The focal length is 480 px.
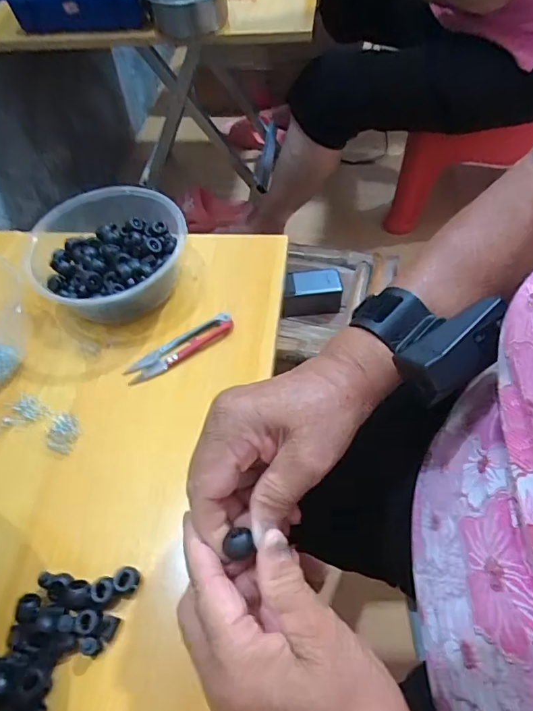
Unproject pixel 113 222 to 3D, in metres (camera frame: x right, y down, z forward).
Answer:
(-0.154, -0.133, 0.485)

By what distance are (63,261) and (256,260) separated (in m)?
0.18

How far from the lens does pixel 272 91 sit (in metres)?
1.32

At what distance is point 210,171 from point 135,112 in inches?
11.18

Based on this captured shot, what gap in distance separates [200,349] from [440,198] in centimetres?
89.8

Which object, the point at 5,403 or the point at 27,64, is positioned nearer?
the point at 5,403

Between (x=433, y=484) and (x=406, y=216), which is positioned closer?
(x=433, y=484)

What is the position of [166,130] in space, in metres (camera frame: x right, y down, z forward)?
(-0.322, -0.723, 1.553)

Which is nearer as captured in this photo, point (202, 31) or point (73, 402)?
point (73, 402)

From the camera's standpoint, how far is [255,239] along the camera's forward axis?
495mm

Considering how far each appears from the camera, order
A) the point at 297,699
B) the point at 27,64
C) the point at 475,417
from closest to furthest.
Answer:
the point at 297,699 → the point at 475,417 → the point at 27,64

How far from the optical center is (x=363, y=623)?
735 mm

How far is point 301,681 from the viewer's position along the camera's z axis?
204 millimetres

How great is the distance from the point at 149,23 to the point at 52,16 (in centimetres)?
14.7

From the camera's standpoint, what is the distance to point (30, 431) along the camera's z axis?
0.39m

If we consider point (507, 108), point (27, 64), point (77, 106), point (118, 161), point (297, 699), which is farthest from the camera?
point (118, 161)

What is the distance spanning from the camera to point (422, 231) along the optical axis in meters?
1.15

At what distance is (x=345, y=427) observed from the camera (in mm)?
262

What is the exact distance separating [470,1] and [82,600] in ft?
3.00

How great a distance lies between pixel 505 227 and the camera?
0.30 meters

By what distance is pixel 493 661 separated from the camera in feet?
0.73

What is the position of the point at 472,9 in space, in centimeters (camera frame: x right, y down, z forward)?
(31.6, -53.1, 73.9)

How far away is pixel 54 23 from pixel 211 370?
695 mm
